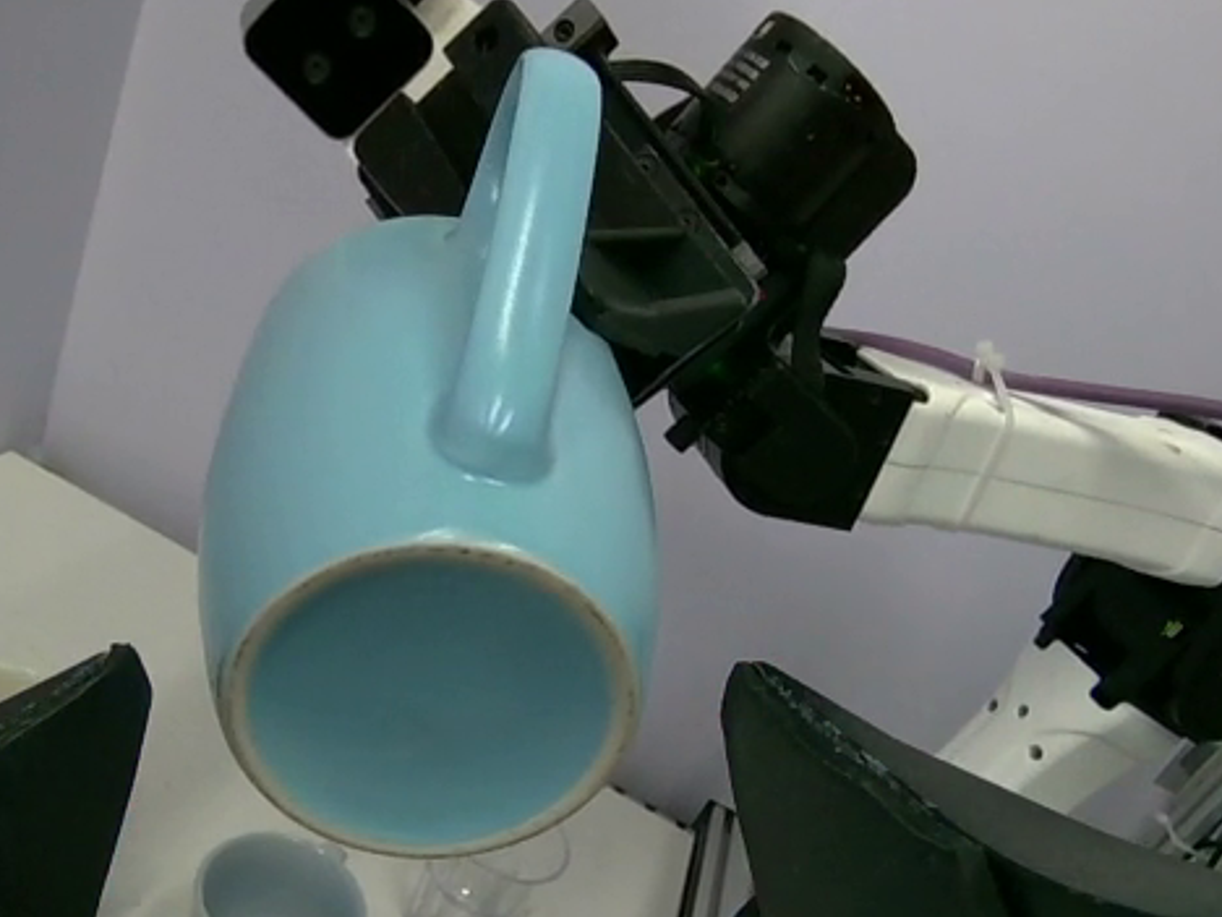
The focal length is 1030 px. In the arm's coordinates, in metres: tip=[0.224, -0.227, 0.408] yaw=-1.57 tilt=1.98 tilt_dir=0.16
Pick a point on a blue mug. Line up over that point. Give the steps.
Blue mug: pixel (426, 544)
Where the gripper would land: (431, 679)
Error right in the picture ≈ -0.009 m
Error up in the picture ≈ -0.012 m (measured in the arm's xy plane; from this camera angle, the point appears above the landing spot)
Picture right, in the arm's axes = (cos(yaw), sin(yaw)) = (cos(-1.57), sin(-1.57)) = (0.001, -1.000)
Picture up, in the arm's axes = (-sin(yaw), cos(yaw)) = (1.000, 0.001)
Move = error right × picture right + error up × picture up = -0.009 × (0.001, -1.000) + (-0.012) × (1.000, 0.001) = (-0.012, 0.009) m
Target = tip + move = (0.224, -0.227) + (-0.012, 0.009) = (0.212, -0.218) m
Distance to move = √((-0.012)² + 0.009²) = 0.015 m
Already lined up (within 0.02 m)? 0.015 < 0.02, so yes
